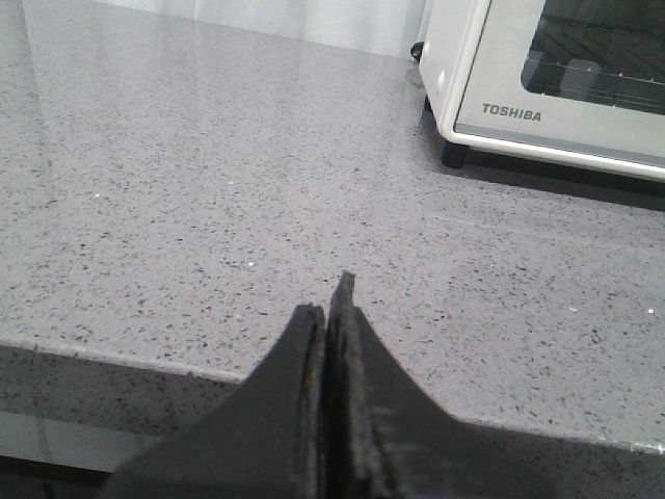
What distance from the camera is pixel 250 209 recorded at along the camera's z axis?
11.35 inches

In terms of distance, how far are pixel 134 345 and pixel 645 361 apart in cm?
21.4

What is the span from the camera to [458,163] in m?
0.384

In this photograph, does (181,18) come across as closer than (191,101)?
No

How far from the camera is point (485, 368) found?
20.6cm

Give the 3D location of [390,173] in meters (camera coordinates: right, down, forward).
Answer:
(0.041, -0.038, 0.364)

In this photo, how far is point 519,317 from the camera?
0.239 m

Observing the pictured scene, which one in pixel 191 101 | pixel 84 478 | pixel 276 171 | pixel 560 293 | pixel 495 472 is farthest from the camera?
pixel 191 101

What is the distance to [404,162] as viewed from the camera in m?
0.386

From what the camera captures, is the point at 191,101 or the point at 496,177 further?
the point at 191,101

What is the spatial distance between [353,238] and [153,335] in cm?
12.0

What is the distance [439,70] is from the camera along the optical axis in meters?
0.408

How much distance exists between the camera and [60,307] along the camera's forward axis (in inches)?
7.87

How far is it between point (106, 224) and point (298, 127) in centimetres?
20.2

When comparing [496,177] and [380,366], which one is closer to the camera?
[380,366]

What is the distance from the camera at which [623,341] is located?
23.5 cm

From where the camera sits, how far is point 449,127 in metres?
0.359

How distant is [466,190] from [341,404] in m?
0.287

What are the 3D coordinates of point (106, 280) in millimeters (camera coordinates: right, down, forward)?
(-96, 23, 217)

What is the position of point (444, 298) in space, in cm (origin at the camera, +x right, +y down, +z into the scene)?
(5.3, 3.4, 24.2)

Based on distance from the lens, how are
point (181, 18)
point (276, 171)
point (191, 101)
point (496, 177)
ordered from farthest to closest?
1. point (181, 18)
2. point (191, 101)
3. point (496, 177)
4. point (276, 171)

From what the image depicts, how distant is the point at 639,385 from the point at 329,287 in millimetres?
135

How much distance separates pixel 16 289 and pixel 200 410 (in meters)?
0.090
